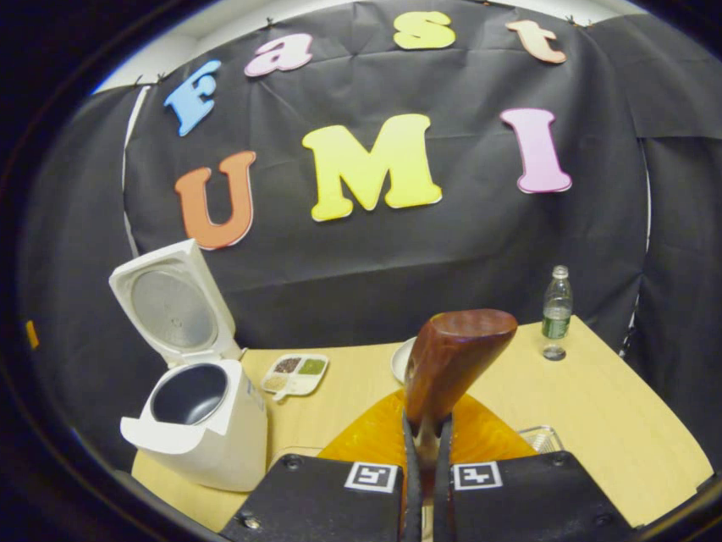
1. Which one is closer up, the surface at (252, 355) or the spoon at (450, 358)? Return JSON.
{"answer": "spoon at (450, 358)"}
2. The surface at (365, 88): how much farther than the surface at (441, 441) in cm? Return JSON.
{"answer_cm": 57.7}
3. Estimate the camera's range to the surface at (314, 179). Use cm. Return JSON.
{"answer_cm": 73.3}
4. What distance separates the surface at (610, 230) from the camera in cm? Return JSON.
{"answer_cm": 60.1}
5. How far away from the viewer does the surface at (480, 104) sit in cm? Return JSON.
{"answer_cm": 61.0}
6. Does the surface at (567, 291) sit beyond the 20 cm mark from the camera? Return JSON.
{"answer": true}
